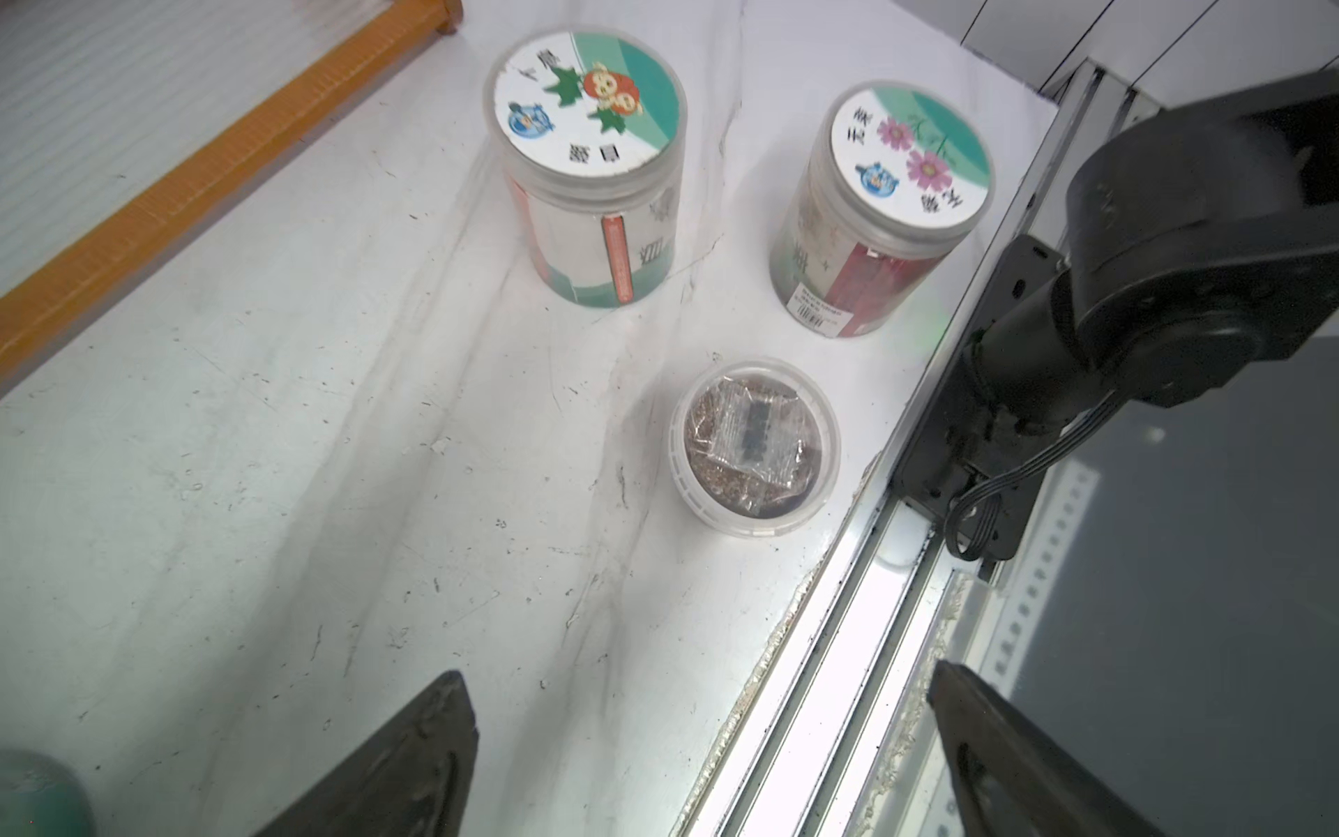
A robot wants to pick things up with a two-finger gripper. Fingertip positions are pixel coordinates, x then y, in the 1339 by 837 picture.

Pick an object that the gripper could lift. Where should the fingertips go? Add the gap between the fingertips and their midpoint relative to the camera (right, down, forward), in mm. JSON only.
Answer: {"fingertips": [[674, 383], [810, 545]], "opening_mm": 88, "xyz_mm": [21, 17, 207]}

